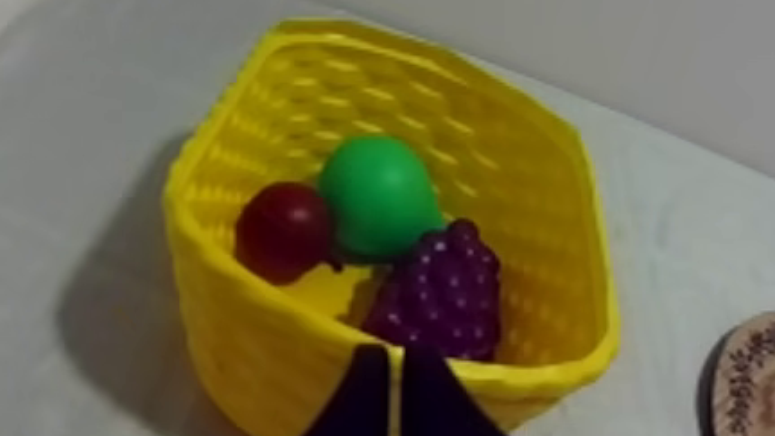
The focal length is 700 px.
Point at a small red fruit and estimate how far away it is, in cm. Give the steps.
Position in the image: (286, 226)
Edge pixels: (258, 194), (306, 270)
Apparent span = sqrt((306 - 258)^2 + (270 - 194)^2) = 90 px
Actual span ≈ 4.5 cm
Distance from the camera = focal length * actual span / apparent span = 700 * 4.5 / 90 = 35.0 cm
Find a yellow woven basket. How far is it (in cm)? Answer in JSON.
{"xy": [339, 81], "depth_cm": 39.8}
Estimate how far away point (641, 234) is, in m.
0.486
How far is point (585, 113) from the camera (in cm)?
61.0
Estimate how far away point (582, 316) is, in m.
0.284
